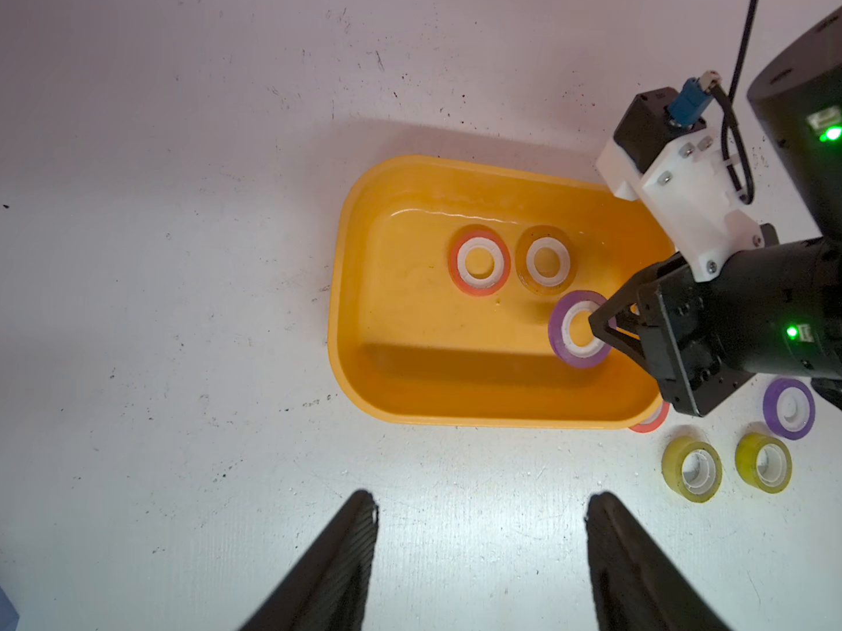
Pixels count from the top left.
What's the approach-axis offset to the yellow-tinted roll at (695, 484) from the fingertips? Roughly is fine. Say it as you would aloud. Seven inches.
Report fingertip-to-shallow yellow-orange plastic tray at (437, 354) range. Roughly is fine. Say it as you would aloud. Nine inches.
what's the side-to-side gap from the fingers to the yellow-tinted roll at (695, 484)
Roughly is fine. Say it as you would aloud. Right by eight inches.
